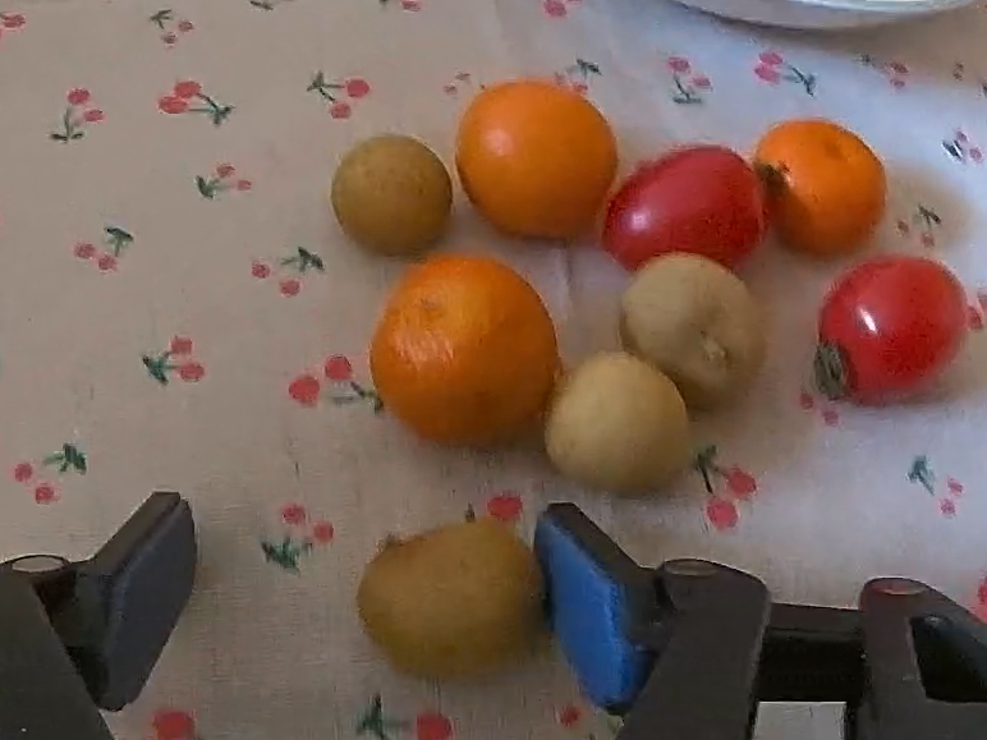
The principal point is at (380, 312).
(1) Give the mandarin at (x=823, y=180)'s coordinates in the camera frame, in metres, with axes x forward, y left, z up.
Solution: (0.197, -0.102, 0.028)
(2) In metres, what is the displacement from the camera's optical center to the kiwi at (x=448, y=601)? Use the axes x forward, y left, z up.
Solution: (0.144, -0.012, -0.046)
